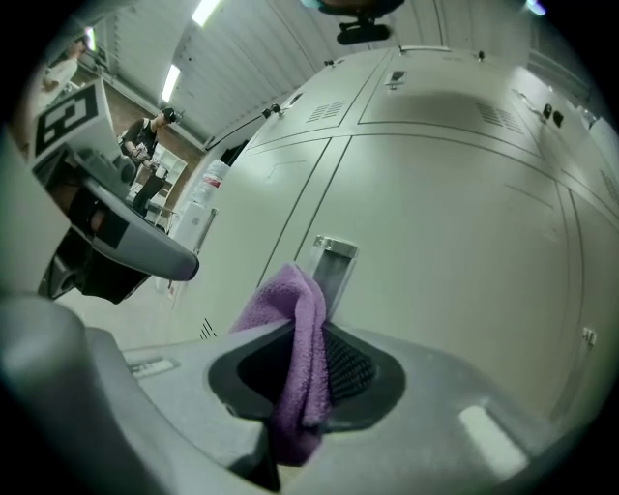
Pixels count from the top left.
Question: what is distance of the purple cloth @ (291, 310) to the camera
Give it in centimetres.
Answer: 11.1 cm.

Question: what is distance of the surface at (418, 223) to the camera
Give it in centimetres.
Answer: 10.0 cm.

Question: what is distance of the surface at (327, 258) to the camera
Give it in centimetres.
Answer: 12.8 cm.

